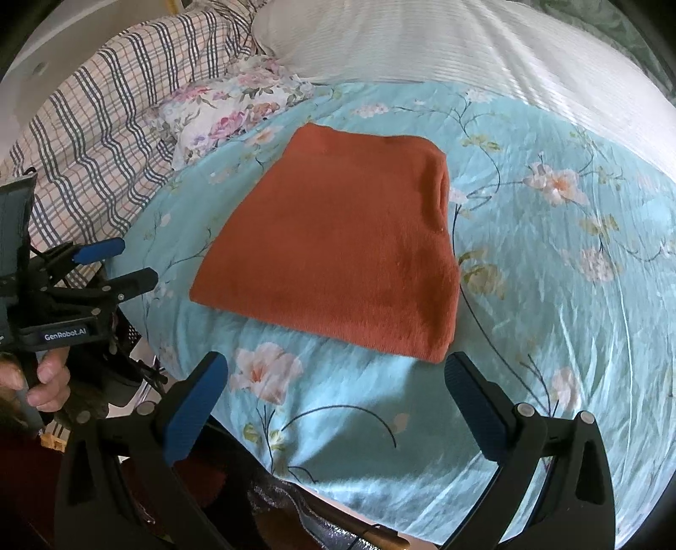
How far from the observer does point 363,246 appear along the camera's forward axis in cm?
20.9

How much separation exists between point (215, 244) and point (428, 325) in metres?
0.209

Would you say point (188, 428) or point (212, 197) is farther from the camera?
point (212, 197)

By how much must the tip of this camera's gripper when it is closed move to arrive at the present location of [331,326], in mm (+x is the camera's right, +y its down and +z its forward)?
(-4, -3, 54)

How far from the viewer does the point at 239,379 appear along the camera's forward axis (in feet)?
0.646

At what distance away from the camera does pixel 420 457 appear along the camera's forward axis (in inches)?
5.12

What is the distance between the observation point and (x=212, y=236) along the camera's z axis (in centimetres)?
30.8

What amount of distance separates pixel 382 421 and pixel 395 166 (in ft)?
0.825

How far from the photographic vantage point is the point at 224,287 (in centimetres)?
21.8

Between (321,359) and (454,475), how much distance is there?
0.419 ft

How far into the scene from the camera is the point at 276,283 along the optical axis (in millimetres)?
207

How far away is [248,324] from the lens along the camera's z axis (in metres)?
0.217

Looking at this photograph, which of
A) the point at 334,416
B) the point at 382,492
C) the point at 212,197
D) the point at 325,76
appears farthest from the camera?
the point at 325,76

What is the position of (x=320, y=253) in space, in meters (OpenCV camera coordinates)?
(-0.012, -0.022, 0.212)

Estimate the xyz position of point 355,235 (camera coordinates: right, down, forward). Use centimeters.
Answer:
(1.7, -3.7, 21.6)

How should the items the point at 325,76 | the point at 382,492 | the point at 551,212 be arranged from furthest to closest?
the point at 325,76 > the point at 551,212 > the point at 382,492

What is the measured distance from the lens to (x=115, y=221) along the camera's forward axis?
1.292 feet

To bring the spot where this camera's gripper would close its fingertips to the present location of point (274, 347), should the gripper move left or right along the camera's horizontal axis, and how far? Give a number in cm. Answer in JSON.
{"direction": "left", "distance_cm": 5.0}

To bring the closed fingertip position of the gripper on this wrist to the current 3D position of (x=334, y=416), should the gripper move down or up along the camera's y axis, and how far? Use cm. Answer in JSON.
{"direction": "down", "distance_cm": 6.1}

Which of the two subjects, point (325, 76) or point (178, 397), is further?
point (325, 76)

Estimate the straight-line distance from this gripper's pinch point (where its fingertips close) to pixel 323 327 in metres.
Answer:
0.057

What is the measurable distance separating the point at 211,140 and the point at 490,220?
62.1 cm

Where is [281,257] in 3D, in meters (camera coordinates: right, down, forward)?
(-0.045, -0.019, 0.216)

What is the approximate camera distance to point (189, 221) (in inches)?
14.01

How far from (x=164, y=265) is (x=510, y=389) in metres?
0.381

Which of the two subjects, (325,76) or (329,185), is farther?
(325,76)

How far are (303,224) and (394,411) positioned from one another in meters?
0.171
